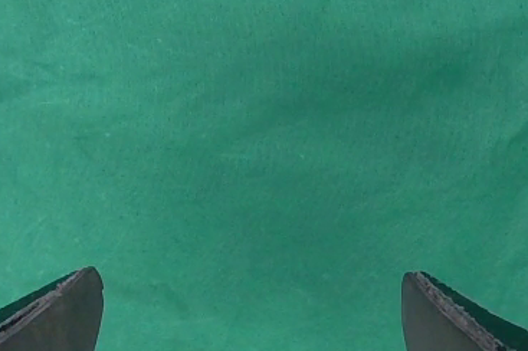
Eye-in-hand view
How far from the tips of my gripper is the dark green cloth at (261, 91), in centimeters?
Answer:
13.7
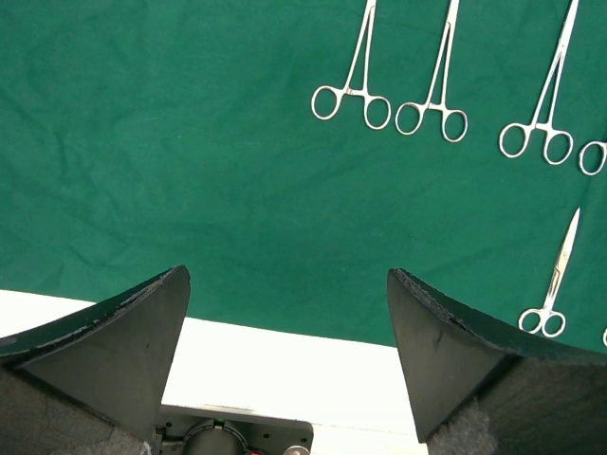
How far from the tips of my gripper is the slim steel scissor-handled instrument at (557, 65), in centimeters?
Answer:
33.6
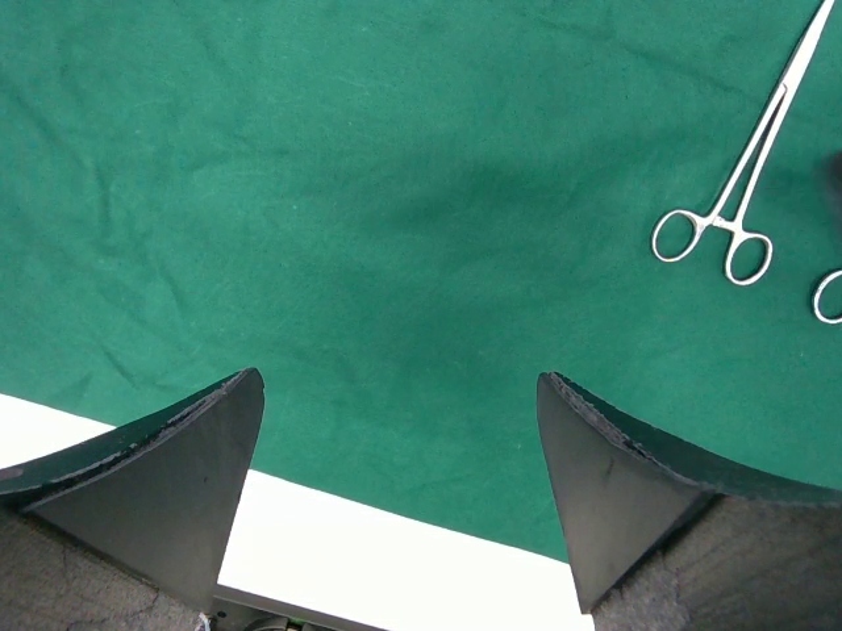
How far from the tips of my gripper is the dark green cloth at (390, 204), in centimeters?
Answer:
14.5
